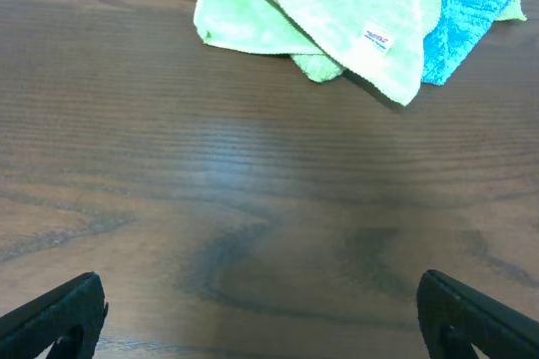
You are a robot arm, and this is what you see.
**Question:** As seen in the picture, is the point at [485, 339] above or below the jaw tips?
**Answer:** below

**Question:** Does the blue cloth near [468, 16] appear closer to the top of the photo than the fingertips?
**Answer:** yes

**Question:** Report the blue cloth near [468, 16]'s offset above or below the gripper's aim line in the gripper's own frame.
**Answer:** up: 8.3 centimeters

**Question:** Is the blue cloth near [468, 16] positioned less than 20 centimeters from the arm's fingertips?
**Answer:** no

